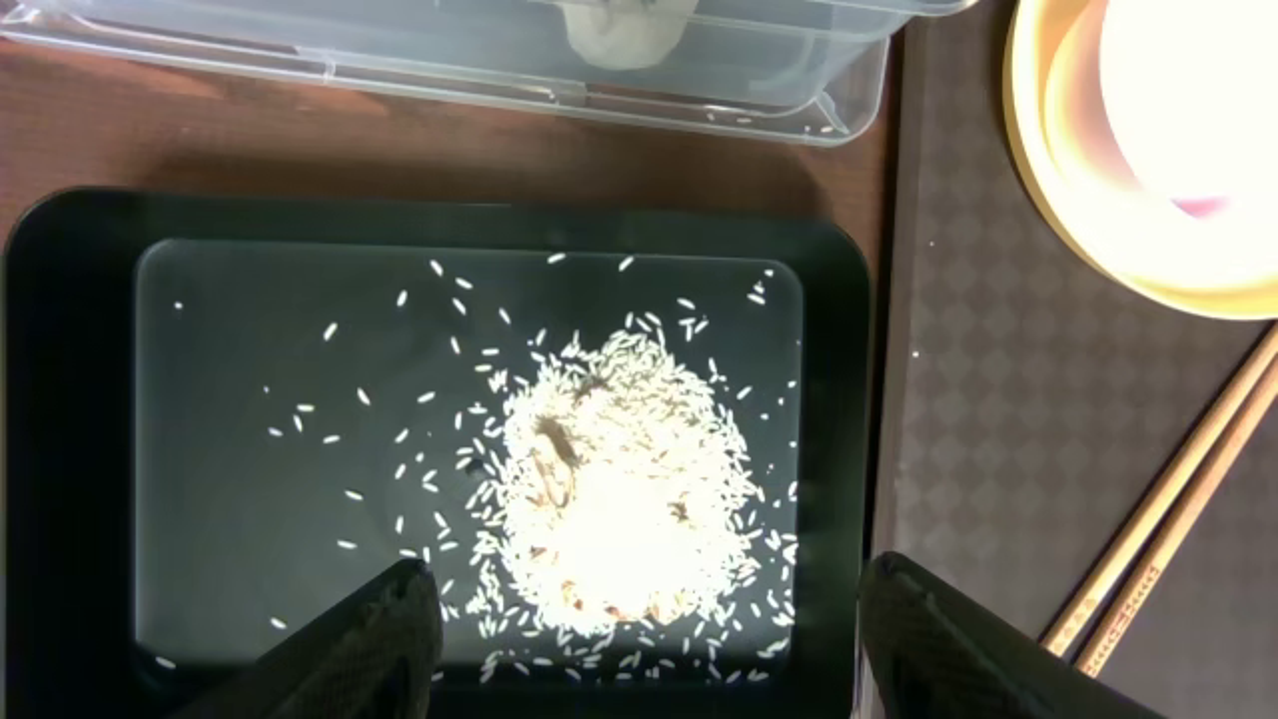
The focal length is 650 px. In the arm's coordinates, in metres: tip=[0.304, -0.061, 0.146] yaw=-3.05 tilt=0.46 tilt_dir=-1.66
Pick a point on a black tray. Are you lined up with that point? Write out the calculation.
Black tray: pixel (86, 636)
Going straight down, the gripper lands at: (604, 449)
Gap right in the picture ≈ -0.177 m
Gap up in the picture ≈ -0.064 m
Picture right, in the arm's axes = (cos(yaw), sin(yaw)) = (cos(-3.05), sin(-3.05)) = (-0.996, -0.091)
Picture up, in the arm's axes = (-sin(yaw), cos(yaw)) = (0.091, -0.996)
Move = gap right * picture right + gap up * picture up = -0.177 * (-0.996, -0.091) + (-0.064) * (0.091, -0.996) = (0.170, 0.080) m
Target = tip + move = (0.304, -0.061) + (0.170, 0.080) = (0.474, 0.019) m
Length of the move = sqrt(0.170^2 + 0.080^2) = 0.188 m
Lined up (within 0.02 m)? 0.188 >= 0.02, so no
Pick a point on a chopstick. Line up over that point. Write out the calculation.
Chopstick: pixel (1089, 598)
Going straight down, the gripper lands at: (604, 449)
Gap right in the picture ≈ 0.195 m
Gap up in the picture ≈ -0.060 m
Picture right, in the arm's axes = (cos(yaw), sin(yaw)) = (cos(-3.05), sin(-3.05)) = (-0.996, -0.091)
Picture up, in the arm's axes = (-sin(yaw), cos(yaw)) = (0.091, -0.996)
Move = gap right * picture right + gap up * picture up = 0.195 * (-0.996, -0.091) + (-0.060) * (0.091, -0.996) = (-0.200, 0.042) m
Target = tip + move = (0.304, -0.061) + (-0.200, 0.042) = (0.104, -0.019) m
Length of the move = sqrt((-0.200)^2 + 0.042^2) = 0.204 m
Lined up to begin with (within 0.02 m)? 0.204 >= 0.02, so no
